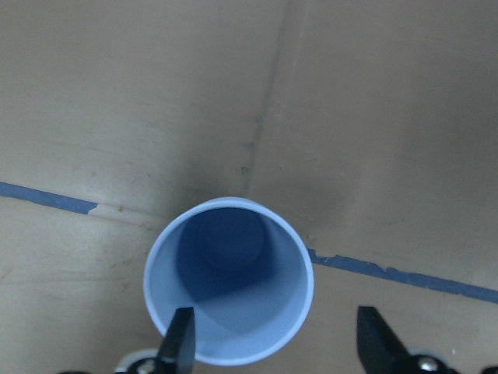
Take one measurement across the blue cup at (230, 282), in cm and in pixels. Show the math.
Real size ~ 7.9 cm
Edges: (161, 233), (297, 330)
Size in the image = sqrt((297 - 161)**2 + (330 - 233)**2) = 167 px
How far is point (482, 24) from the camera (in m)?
0.261
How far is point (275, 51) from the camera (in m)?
0.259
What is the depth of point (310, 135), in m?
0.265
